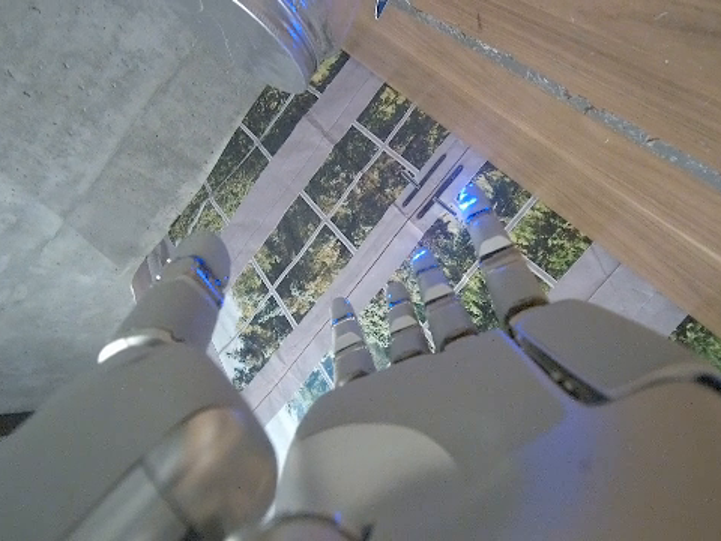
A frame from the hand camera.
<question>What's the range from the camera to the spot at pixel (512, 27)?
Options: 61.6 centimeters | 29.8 centimeters | 127.3 centimeters</question>
<answer>29.8 centimeters</answer>
<question>hey which is further back, the spot at pixel (295, 108) or the spot at pixel (568, 36)
Options: the spot at pixel (295, 108) | the spot at pixel (568, 36)</question>
<answer>the spot at pixel (295, 108)</answer>
<question>Estimate the distance that separates the spot at pixel (32, 212) and the spot at pixel (340, 284).
Options: 258.3 centimeters | 120.0 centimeters | 81.8 centimeters | 176.0 centimeters</question>
<answer>81.8 centimeters</answer>
<question>Camera distance of the spot at pixel (571, 166)?
Options: 79.7 centimeters | 167.4 centimeters | 37.9 centimeters</question>
<answer>37.9 centimeters</answer>
<question>Depth of the spot at pixel (340, 284) from the viewer?
Options: 109.0 centimeters | 45.0 centimeters | 70.1 centimeters | 169.6 centimeters</question>
<answer>70.1 centimeters</answer>
<question>distance from camera to the spot at pixel (32, 212)?
Options: 93.5 centimeters | 60.2 centimeters</question>
<answer>93.5 centimeters</answer>
<question>Work out how far the spot at pixel (56, 380) is from the camera's viewpoint.
Options: 54.7 centimeters | 35.8 centimeters | 83.6 centimeters | 127.9 centimeters</question>
<answer>127.9 centimeters</answer>
<question>Could you tell me how far apart the spot at pixel (571, 166) and the spot at pixel (568, 36) really are?
Options: 16.4 centimeters | 8.4 centimeters</question>
<answer>16.4 centimeters</answer>
